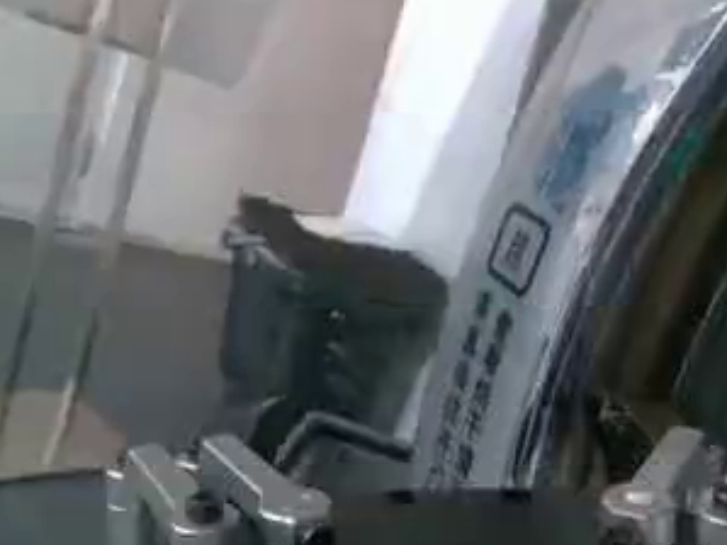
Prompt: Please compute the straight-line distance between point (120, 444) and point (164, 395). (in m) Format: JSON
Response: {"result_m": 0.29}

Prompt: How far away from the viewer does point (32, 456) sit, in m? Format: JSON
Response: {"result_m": 1.28}

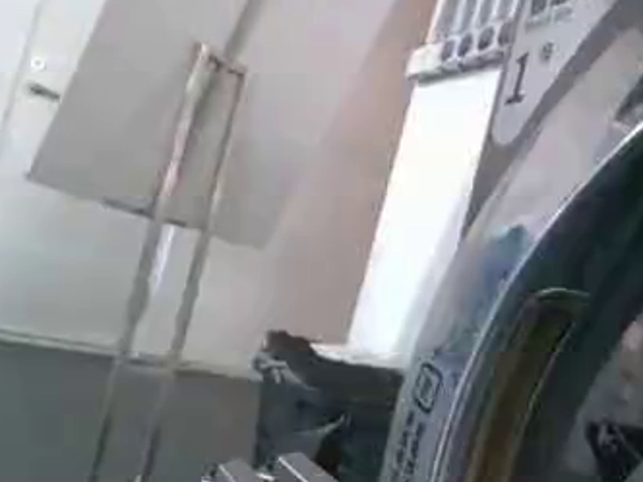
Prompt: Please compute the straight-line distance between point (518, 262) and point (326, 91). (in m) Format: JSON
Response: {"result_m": 1.38}

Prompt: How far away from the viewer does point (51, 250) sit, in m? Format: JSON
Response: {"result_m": 3.13}

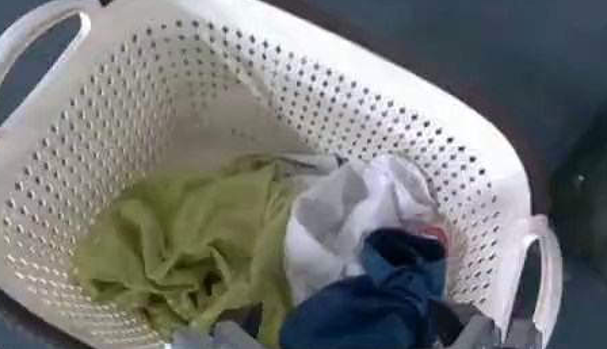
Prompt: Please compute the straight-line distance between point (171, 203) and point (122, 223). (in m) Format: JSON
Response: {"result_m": 0.05}

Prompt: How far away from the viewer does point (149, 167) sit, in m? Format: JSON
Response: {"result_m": 0.52}

